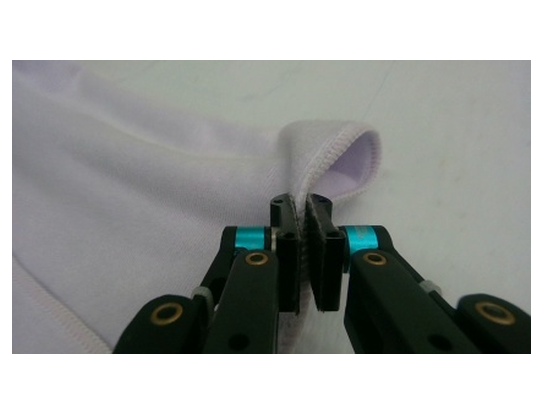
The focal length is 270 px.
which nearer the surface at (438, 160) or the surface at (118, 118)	surface at (438, 160)
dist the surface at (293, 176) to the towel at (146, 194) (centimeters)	9.3
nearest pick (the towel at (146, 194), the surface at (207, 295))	surface at (207, 295)
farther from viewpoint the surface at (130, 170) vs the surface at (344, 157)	surface at (130, 170)
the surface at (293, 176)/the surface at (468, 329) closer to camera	surface at (468, 329)
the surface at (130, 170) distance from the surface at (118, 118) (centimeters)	6.5
